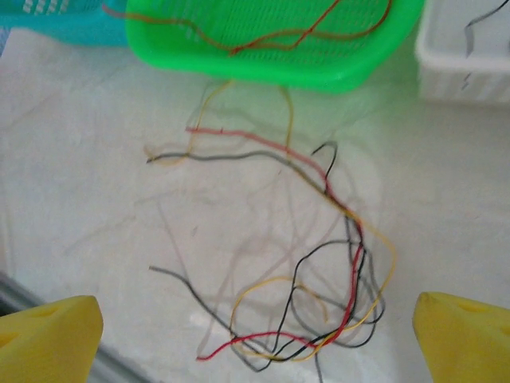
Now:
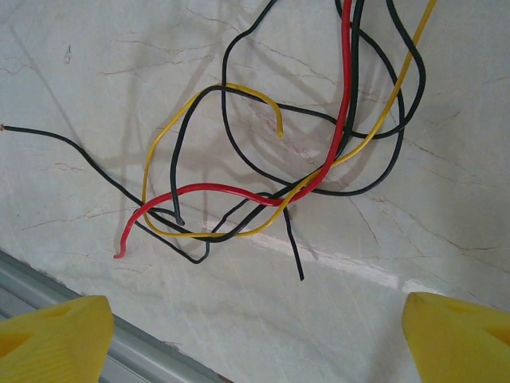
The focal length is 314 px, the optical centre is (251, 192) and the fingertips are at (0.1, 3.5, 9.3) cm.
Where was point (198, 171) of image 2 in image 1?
[267, 317]
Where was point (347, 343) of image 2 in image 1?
out of view
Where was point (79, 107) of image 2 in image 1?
[194, 261]
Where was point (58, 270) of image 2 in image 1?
[145, 361]
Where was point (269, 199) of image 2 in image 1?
[311, 344]
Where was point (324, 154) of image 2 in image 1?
[338, 323]
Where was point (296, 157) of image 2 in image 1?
[323, 322]
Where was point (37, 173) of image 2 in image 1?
[147, 292]
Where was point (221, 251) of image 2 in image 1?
[275, 367]
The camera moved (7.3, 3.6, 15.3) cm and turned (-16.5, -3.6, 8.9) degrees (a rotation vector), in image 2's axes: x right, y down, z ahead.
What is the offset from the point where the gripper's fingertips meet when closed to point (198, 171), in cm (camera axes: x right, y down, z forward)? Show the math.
Match in image 1: (267, 317)
Lens distortion: small
With the camera's turn undone = (267, 317) rotated by (16.5, 3.6, -8.9) degrees = (296, 216)
Disparity in x = 296 - 198 = 98 px
Pixels from centre = 296 - 251 = 45 px
Depth = (focal length · move right - pixels from centre · move ahead) / disparity = (314 · 7.3 - 45 · 15.3) / 98 = (2292.2 - 688.5) / 98 = 1603.7 / 98 = 16.4 cm
Right of the camera = (x - centre x) · depth / focal length = (198 - 251) · 16.4 / 314 = -2.8 cm
Down from the camera = (y - centre y) · depth / focal length = (171 - 192) · 16.4 / 314 = -1.1 cm
Offset = (right, down, depth) - fingertips = (-2.8, -1.1, 16.4) - (0.1, 3.5, 9.3) = (-2.9, -4.6, 7.1) cm
Between the fingers? no
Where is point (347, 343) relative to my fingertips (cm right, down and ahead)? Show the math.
Match in image 1: out of view, so can't triangulate
Depth ≈ 14.2 cm
Right of the camera = (x - centre x) · depth / focal length = (347 - 251) · 14.2 / 314 = 4.3 cm
Down from the camera = (y - centre y) · depth / focal length = (343 - 192) · 14.2 / 314 = 6.8 cm
Offset = (right, down, depth) - fingertips = (4.3, 6.8, 14.2) - (0.1, 3.5, 9.3) = (4.2, 3.3, 4.9) cm
Between the fingers? no
